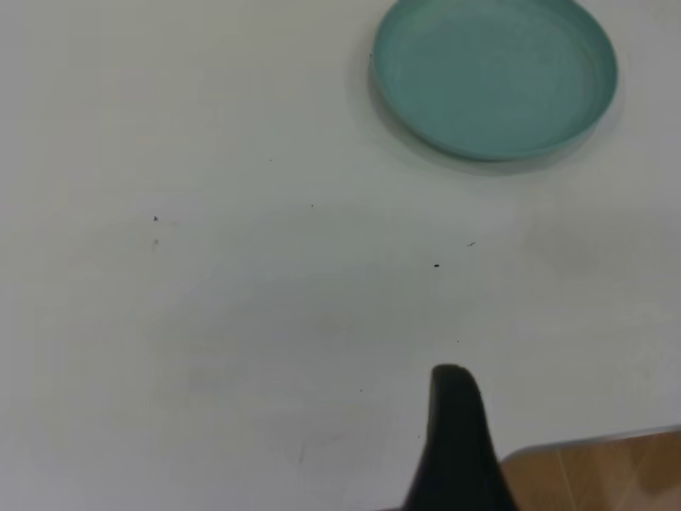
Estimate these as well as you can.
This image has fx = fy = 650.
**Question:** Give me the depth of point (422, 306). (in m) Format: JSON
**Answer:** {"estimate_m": 0.456}

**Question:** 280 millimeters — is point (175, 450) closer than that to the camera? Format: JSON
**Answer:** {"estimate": false}

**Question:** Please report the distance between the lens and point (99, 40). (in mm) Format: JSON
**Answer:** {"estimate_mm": 565}

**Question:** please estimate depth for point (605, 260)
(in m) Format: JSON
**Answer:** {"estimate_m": 0.472}

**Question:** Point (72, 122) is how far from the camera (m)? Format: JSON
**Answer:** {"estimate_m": 0.527}

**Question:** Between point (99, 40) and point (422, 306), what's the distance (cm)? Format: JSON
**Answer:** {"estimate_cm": 36.2}

